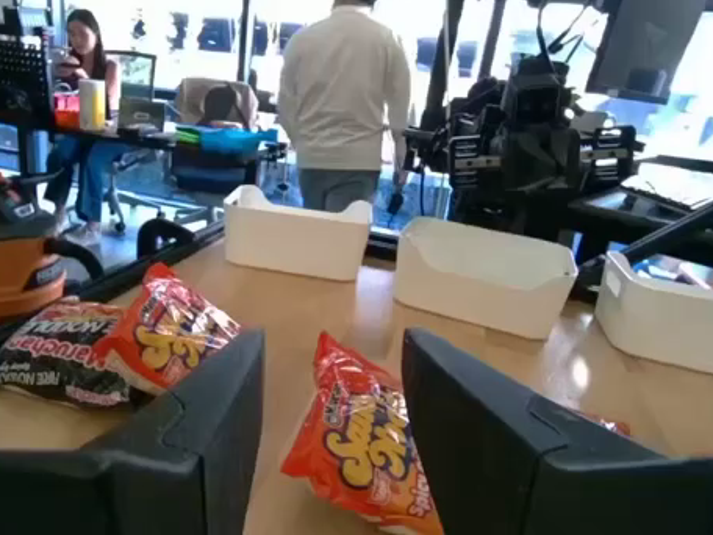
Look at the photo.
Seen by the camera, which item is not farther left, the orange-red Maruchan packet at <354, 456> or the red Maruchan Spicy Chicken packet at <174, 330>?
the orange-red Maruchan packet
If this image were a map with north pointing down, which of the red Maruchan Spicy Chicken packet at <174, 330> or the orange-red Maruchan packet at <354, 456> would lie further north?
the orange-red Maruchan packet
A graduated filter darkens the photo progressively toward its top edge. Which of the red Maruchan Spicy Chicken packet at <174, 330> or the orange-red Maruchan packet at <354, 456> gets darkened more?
the red Maruchan Spicy Chicken packet
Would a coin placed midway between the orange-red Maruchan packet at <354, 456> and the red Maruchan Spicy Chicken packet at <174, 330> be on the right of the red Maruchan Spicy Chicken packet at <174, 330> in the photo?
yes
